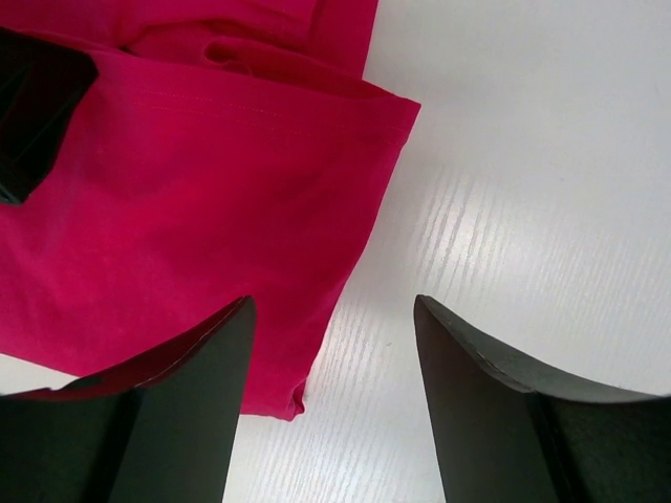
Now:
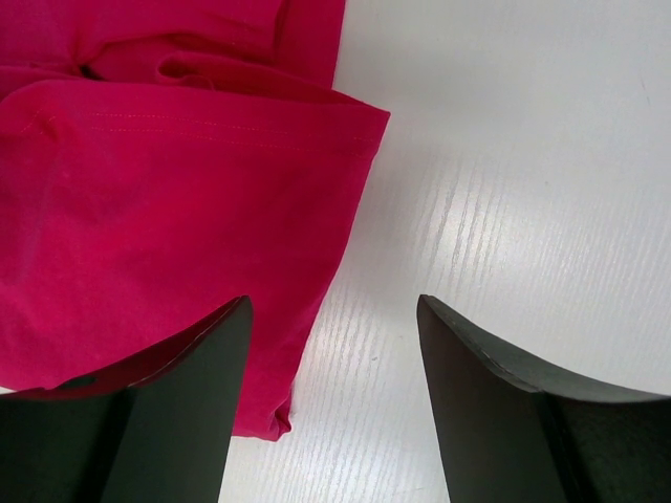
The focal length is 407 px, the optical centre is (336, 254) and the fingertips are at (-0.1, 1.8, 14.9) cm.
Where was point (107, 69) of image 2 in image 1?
[147, 50]
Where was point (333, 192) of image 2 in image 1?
[360, 178]
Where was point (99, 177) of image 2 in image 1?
[130, 153]
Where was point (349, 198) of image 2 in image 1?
[376, 187]
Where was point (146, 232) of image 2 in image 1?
[174, 209]
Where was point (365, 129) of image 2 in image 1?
[394, 118]
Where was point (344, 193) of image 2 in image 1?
[372, 182]
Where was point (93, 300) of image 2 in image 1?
[119, 276]
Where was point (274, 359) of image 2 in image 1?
[297, 338]
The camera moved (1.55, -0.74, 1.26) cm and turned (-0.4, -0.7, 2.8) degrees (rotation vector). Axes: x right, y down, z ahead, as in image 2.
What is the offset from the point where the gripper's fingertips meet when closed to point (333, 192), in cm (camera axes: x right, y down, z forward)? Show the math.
In image 1: (360, 178)
Lens distortion: small
Without the rotation = (360, 178) rotated by (0.4, 0.7, -2.8) degrees = (361, 174)
Parallax in x = 361 - 333 = 28 px
Pixels from centre = 361 - 336 = 25 px
Depth = (focal length · move right - pixels from centre · move ahead) / parallax = (407 · 1.55 - 25 · 1.26) / 28 = (630.85 - 31.5) / 28 = 599.35 / 28 = 21.4 cm
Right of the camera = (x - centre x) · depth / focal length = (333 - 336) · 21.4 / 407 = -0.2 cm
Down from the camera = (y - centre y) · depth / focal length = (192 - 254) · 21.4 / 407 = -3.3 cm
From the fingertips = (right, down, depth) - fingertips = (-0.2, -3.3, 21.4) - (-0.1, 1.8, 14.9) = (-0.1, -5.1, 6.5) cm
Would closing now pinch that exact spot? no
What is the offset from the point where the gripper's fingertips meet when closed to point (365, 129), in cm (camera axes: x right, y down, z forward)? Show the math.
In image 1: (394, 118)
Lens distortion: small
Without the rotation = (394, 118) rotated by (0.4, 0.7, -2.8) degrees = (392, 112)
Parallax in x = 392 - 365 = 27 px
Pixels from centre = 392 - 336 = 56 px
Depth = (focal length · move right - pixels from centre · move ahead) / parallax = (407 · 1.55 - 56 · 1.26) / 27 = (630.85 - 70.56) / 27 = 560.29 / 27 = 20.8 cm
Right of the camera = (x - centre x) · depth / focal length = (365 - 336) · 20.8 / 407 = 1.5 cm
Down from the camera = (y - centre y) · depth / focal length = (129 - 254) · 20.8 / 407 = -6.4 cm
From the fingertips = (right, down, depth) - fingertips = (1.5, -6.4, 20.8) - (-0.1, 1.8, 14.9) = (1.6, -8.2, 5.9) cm
Would closing now pinch that exact spot? no
